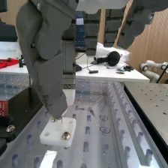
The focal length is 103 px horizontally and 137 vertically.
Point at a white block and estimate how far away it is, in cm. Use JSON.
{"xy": [71, 124], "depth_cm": 14.6}
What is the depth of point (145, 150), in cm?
12.2
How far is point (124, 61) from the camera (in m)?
1.03
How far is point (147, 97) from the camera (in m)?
0.25
